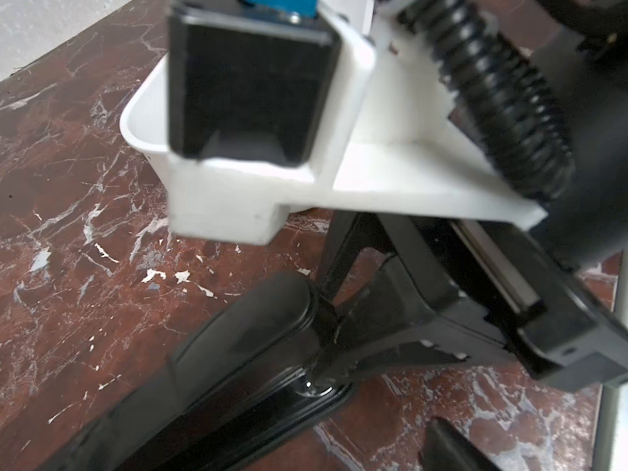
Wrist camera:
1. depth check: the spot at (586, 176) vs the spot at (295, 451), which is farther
spot at (295, 451)
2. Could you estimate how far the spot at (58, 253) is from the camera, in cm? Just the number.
24.7
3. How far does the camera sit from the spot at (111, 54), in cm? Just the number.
46.3
